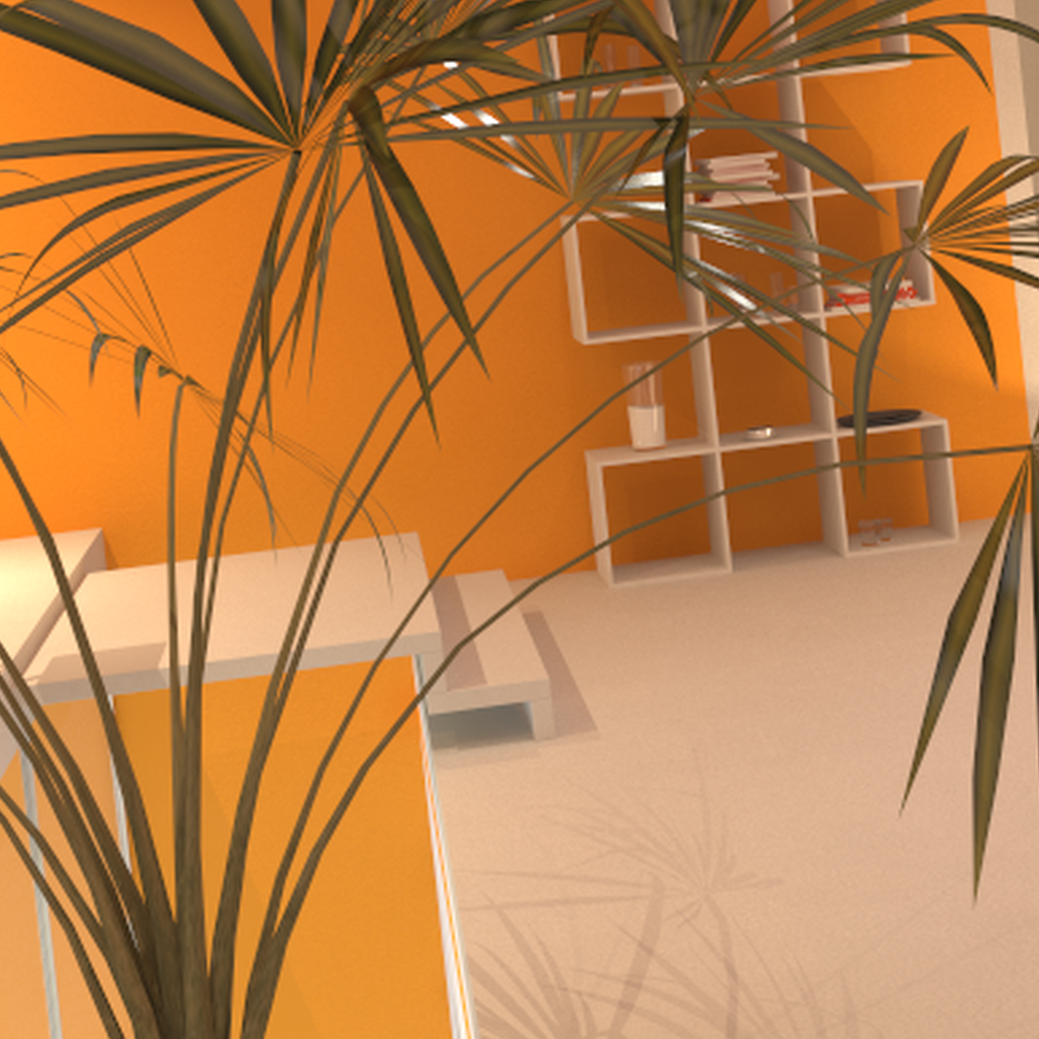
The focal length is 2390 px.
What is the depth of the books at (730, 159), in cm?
798.3
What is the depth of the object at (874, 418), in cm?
805.5
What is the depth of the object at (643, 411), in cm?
794.4
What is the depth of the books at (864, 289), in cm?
799.5
